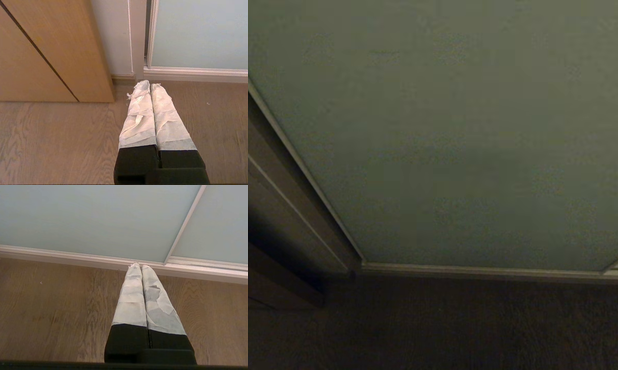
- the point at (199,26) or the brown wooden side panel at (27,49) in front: the brown wooden side panel at (27,49)
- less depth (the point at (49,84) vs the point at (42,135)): the point at (49,84)
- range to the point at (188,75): 0.763 meters
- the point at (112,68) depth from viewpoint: 0.717 meters
